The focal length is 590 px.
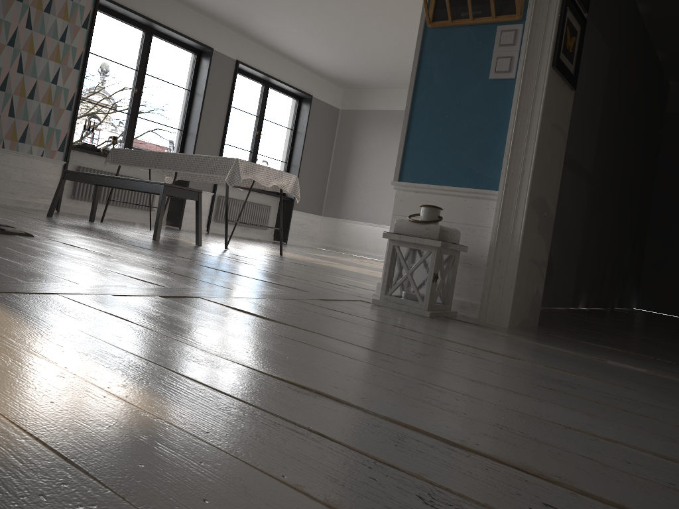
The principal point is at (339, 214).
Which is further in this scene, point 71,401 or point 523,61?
point 523,61

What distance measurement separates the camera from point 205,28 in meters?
8.27

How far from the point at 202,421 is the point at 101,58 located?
4350 cm

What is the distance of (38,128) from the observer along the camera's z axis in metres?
6.58

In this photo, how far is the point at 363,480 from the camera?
67 centimetres

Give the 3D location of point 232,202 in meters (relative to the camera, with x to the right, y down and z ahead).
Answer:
(-1.70, -0.19, 9.31)

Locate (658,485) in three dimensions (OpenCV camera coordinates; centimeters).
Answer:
(45, 38, 82)

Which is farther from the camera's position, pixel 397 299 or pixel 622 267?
pixel 622 267

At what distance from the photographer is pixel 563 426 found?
1.06 meters

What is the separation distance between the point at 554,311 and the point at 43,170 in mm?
5627

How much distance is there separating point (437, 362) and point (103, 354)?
0.81 m

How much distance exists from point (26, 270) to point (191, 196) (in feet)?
9.80

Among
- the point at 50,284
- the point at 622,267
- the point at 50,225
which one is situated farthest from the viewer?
the point at 622,267

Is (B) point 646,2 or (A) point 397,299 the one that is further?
(B) point 646,2

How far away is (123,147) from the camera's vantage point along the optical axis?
7.68 m

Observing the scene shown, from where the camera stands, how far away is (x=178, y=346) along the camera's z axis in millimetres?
1163

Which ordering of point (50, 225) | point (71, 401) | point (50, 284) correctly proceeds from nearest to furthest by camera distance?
point (71, 401) → point (50, 284) → point (50, 225)

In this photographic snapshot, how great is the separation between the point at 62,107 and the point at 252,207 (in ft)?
11.7

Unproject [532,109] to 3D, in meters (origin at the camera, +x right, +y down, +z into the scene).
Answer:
(0.86, -0.47, 2.61)

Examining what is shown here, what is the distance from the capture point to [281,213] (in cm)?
561

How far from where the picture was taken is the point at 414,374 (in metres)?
1.28

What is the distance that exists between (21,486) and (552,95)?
8.53ft

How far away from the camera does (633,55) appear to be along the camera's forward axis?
5.85 metres
